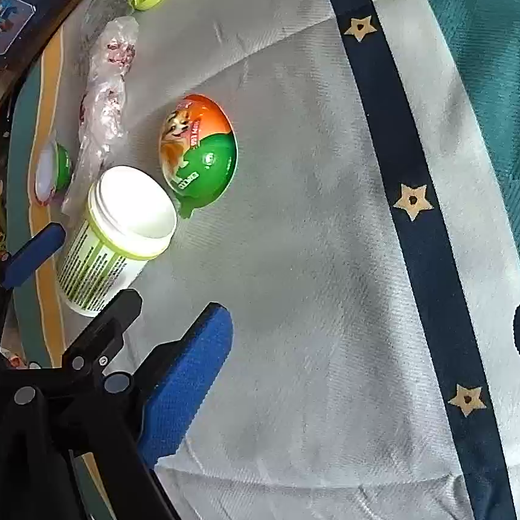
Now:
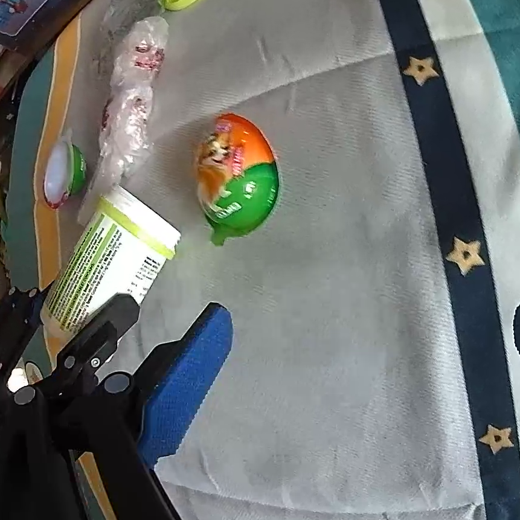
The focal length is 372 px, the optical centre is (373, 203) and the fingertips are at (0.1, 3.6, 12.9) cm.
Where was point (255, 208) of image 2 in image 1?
[214, 176]
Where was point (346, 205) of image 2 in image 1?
[297, 164]
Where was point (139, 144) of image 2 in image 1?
[114, 133]
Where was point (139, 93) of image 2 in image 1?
[111, 85]
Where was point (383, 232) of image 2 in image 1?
[331, 187]
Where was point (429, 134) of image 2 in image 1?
[370, 87]
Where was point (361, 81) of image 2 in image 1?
[306, 47]
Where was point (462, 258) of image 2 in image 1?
[410, 204]
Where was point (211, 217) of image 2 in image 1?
[176, 190]
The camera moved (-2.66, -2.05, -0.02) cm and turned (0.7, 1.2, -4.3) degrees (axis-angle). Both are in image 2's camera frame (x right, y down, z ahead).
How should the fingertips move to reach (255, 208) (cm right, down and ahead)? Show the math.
Match in image 1: (214, 176)
Lens distortion: too large to triangulate
Depth by eye ~ 17.6 cm
Right of the camera ~ -5.8 cm
Down from the camera ~ 0.2 cm
From the fingertips = (right, down, depth) - fingertips = (-5.8, 0.2, 17.6) - (0.1, 3.6, 12.9) = (-5.9, -3.4, 4.7) cm
Between the fingers? no
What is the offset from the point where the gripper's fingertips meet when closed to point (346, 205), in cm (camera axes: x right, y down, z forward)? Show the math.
Match in image 1: (297, 164)
Lens distortion: small
With the camera's turn undone = (297, 164) rotated by (-0.7, -1.2, 4.3) degrees = (292, 163)
Disparity in x = 292 - 346 = -54 px
Pixels from centre = 292 - 373 = -81 px
Depth = (focal length * move right - pixels from centre * move ahead) / disparity = (372 * (-2.66) - (-81) * (-0.02)) / (-54) = (-989.52 - 1.62) / (-54) = -991.14 / (-54) = 18.4 cm
Right of the camera = (x - centre x) * depth / focal length = (346 - 373) * 18.4 / 372 = -1.3 cm
Down from the camera = (y - centre y) * depth / focal length = (205 - 203) * 18.4 / 372 = 0.1 cm
From the fingertips = (right, down, depth) - fingertips = (-1.3, 0.1, 18.4) - (0.1, 3.6, 12.9) = (-1.4, -3.5, 5.5) cm
Between the fingers? no
